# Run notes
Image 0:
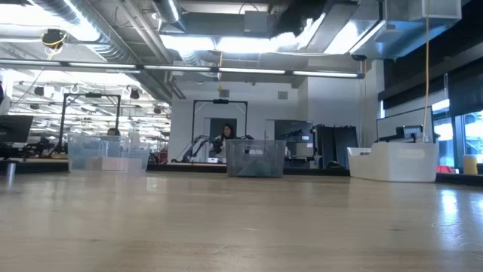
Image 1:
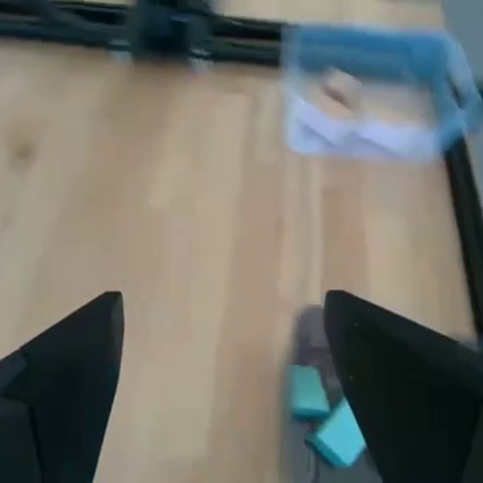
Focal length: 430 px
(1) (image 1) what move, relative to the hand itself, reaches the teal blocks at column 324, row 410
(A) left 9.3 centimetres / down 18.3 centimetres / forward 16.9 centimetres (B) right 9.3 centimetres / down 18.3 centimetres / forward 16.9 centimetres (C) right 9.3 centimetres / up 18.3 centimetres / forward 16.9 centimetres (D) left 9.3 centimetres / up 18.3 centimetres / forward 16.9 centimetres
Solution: B
